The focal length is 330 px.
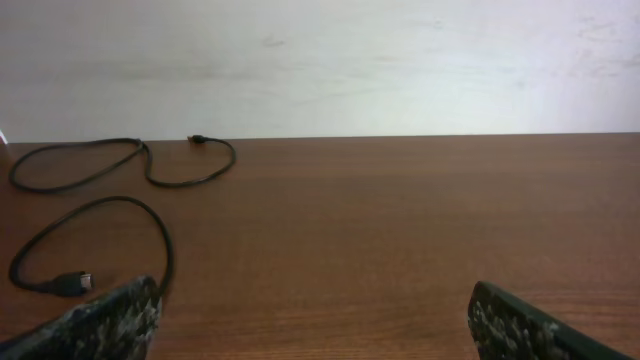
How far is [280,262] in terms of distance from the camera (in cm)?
33.8

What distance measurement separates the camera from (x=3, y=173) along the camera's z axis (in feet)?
1.63

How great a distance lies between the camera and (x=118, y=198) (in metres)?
0.43

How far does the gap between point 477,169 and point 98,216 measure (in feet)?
1.76

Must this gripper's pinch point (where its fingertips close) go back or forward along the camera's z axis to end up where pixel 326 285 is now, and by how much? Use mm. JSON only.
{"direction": "forward", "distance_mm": 217}

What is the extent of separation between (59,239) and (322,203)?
0.31m

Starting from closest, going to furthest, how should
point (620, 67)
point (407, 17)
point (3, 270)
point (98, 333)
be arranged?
point (98, 333)
point (3, 270)
point (407, 17)
point (620, 67)

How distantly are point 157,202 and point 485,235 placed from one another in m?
0.41

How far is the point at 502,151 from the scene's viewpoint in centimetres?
56.3

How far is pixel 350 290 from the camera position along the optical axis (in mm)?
307

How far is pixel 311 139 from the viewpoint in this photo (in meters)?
0.60

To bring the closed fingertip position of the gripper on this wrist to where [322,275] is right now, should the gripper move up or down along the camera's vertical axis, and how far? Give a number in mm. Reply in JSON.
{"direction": "down", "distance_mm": 61}

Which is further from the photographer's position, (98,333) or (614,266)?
(614,266)

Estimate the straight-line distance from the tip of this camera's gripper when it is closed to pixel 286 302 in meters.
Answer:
0.22

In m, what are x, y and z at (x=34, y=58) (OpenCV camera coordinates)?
(-0.473, -0.200, 0.528)

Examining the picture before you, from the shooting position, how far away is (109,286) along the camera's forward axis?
1.012ft

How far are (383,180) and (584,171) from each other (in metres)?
0.32

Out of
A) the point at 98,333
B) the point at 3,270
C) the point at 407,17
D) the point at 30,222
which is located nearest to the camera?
the point at 98,333

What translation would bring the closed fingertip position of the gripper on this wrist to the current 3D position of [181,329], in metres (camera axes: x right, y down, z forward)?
(-0.117, 0.092, 0.176)

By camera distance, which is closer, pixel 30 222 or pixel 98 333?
pixel 98 333

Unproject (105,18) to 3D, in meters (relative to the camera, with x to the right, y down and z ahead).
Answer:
(-0.340, -0.254, 0.504)

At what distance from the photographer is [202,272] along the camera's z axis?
0.33 metres

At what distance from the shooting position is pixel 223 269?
32.9 cm

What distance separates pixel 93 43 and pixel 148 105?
121 mm

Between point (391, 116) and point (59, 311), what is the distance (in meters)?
0.53

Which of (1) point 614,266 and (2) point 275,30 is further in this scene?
(2) point 275,30

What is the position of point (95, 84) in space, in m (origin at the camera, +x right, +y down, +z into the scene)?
(-0.390, -0.165, 0.552)
